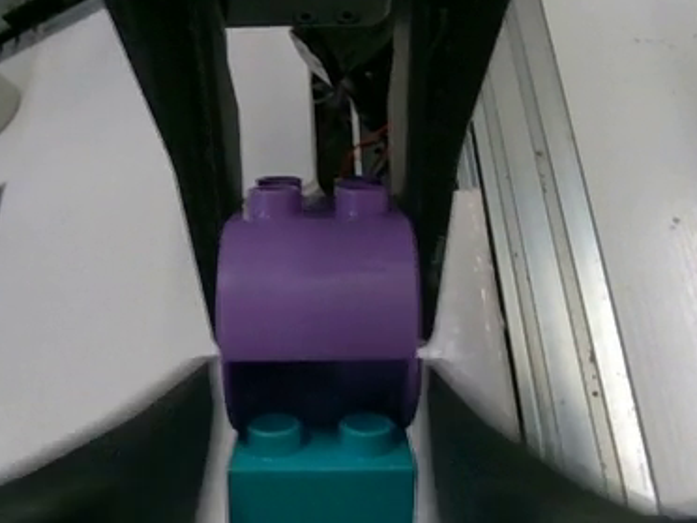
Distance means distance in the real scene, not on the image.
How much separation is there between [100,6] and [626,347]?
72.7cm

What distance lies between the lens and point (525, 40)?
1.816 feet

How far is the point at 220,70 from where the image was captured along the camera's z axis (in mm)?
130

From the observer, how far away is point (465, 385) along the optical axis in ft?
1.459

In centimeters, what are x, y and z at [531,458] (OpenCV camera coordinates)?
(2.3, 2.5, 9.3)

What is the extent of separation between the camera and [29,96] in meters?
0.852

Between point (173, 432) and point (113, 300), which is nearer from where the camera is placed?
point (173, 432)

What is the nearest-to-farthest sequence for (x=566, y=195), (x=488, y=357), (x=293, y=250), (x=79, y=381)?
1. (x=293, y=250)
2. (x=488, y=357)
3. (x=566, y=195)
4. (x=79, y=381)

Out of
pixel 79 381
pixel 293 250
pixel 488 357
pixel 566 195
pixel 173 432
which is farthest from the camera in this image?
pixel 79 381

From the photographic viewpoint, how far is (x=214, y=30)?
126 millimetres

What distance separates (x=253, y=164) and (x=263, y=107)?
5.9 centimetres

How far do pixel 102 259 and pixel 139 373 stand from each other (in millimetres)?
135

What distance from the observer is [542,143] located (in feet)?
1.662

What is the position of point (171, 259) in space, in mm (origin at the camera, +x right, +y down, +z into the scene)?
(-150, -1, 621)

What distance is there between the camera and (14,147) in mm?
820

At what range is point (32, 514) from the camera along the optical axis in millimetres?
68

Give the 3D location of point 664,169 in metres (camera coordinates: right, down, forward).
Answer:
(0.195, -0.057, 0.455)

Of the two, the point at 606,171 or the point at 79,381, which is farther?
the point at 79,381

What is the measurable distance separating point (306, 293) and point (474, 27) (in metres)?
0.052

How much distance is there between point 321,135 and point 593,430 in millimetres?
320

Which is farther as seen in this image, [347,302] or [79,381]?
[79,381]

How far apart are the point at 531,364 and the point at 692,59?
229 millimetres

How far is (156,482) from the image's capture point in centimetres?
8.7
